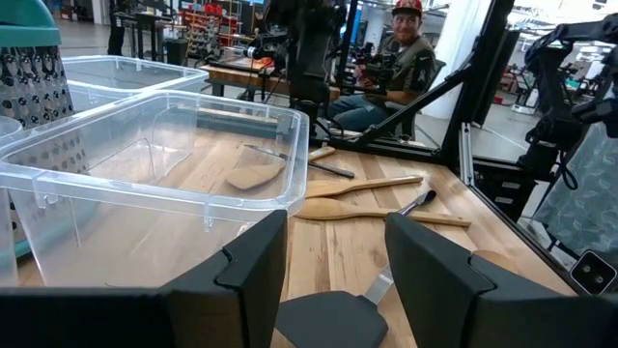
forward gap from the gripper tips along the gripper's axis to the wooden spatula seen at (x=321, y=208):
14.1 in.
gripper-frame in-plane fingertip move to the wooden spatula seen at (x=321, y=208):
Right by 0.2 in and down by 6.4 in.
